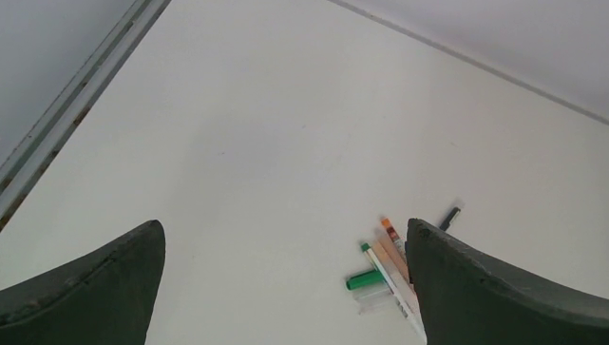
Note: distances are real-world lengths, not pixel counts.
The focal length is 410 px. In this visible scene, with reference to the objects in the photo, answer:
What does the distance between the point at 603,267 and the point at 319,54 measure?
0.489 meters

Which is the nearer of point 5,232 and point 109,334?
point 109,334

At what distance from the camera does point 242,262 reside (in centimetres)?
43.2

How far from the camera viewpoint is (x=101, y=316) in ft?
0.314

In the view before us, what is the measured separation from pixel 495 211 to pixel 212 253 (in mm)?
378

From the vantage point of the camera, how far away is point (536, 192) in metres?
0.592

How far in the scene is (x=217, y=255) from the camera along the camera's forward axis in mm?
428

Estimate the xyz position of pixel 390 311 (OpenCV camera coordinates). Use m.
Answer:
(0.095, 0.153, 0.451)

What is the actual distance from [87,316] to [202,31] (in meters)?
0.534

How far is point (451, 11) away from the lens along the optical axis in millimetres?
653

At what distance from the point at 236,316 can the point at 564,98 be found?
65.5 centimetres

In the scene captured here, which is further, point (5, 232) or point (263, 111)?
point (263, 111)

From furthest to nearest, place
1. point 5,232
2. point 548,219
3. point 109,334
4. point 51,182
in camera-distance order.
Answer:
point 548,219, point 51,182, point 5,232, point 109,334

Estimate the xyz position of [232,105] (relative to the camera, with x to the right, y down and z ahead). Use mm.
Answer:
(-93, -86, 520)

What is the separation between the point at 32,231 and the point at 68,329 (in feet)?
1.240

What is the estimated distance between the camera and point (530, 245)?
545 mm

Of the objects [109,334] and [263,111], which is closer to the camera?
[109,334]

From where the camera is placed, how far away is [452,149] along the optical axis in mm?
587

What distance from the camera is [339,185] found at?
508 mm

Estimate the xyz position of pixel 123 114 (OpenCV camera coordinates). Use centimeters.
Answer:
(-21.4, -6.8, 47.2)

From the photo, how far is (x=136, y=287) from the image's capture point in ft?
0.384

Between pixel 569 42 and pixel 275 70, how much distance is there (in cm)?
45.5

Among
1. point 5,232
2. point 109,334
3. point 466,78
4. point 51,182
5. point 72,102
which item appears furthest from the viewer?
point 466,78
